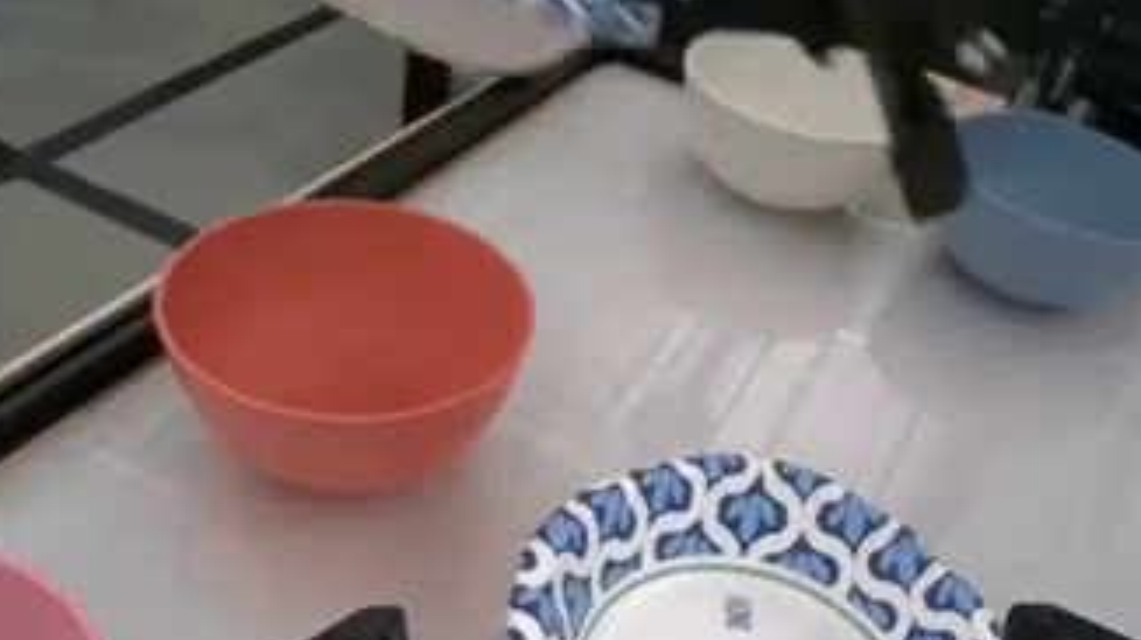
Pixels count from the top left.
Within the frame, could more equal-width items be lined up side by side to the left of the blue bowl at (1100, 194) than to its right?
yes

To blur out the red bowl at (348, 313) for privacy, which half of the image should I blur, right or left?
left

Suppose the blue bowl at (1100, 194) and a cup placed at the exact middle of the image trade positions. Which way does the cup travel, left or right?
right

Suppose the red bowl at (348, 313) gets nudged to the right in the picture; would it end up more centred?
yes

